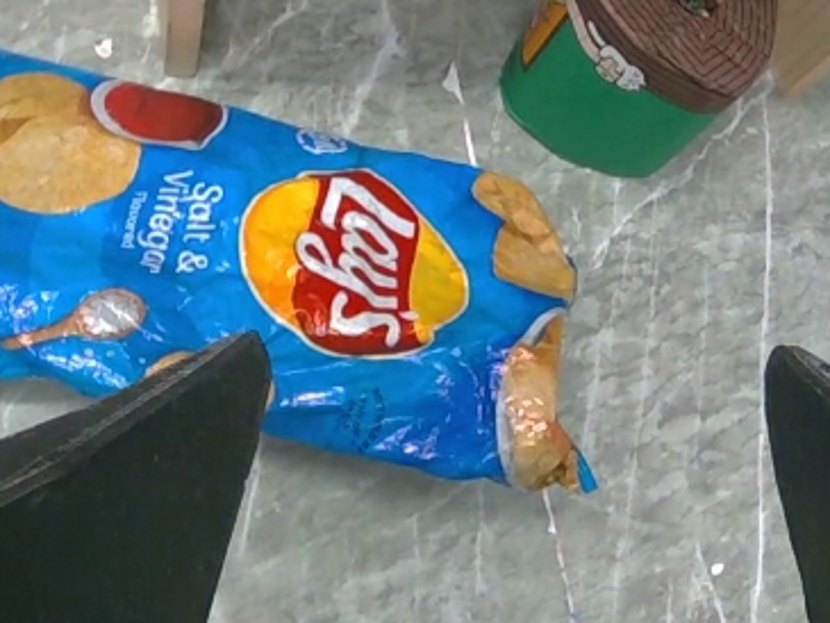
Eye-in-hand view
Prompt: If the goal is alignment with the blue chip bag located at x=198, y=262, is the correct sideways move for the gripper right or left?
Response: left

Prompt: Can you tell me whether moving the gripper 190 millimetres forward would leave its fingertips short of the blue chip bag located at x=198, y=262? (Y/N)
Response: N

